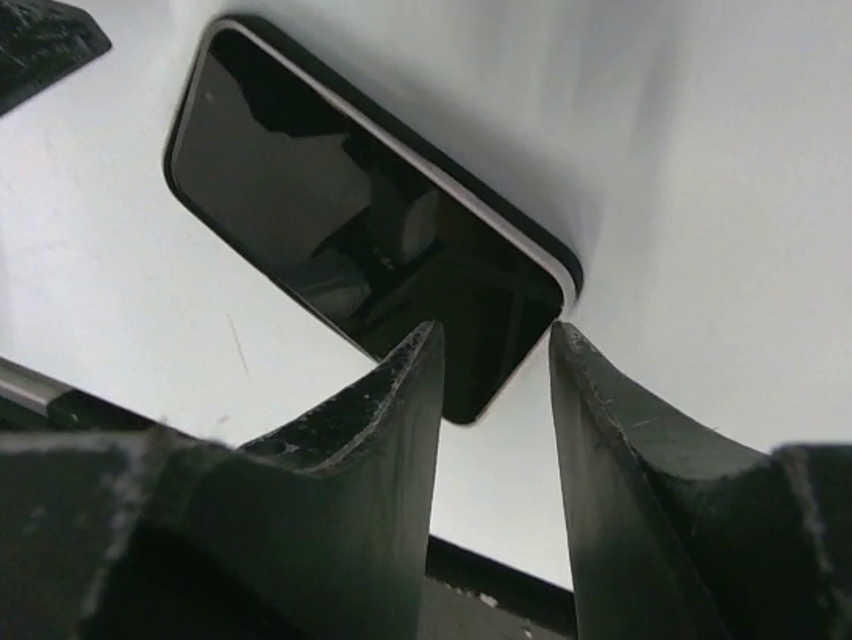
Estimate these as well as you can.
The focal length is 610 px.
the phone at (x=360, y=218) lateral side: Left
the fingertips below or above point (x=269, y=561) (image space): Above
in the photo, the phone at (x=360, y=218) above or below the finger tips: Above
